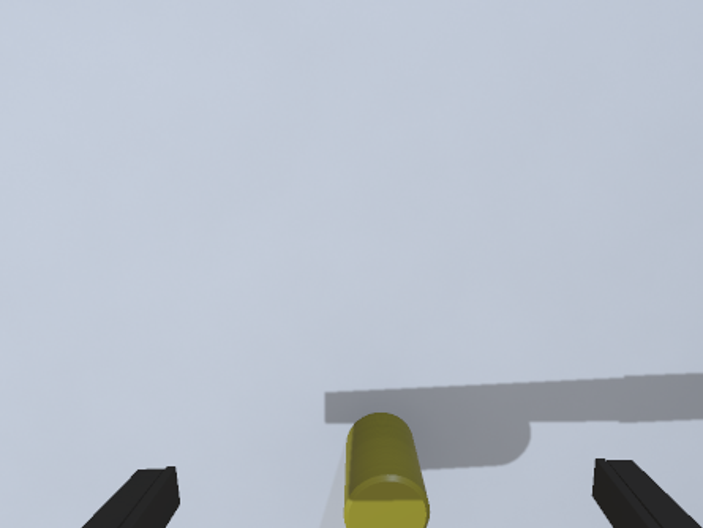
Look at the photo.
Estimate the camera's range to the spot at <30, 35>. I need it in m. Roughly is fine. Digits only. 0.14
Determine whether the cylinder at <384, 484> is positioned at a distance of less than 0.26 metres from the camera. Yes.
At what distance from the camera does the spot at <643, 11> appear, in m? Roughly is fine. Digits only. 0.13
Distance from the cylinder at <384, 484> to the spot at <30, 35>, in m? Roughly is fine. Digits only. 0.14
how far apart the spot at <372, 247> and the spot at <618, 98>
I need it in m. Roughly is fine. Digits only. 0.08
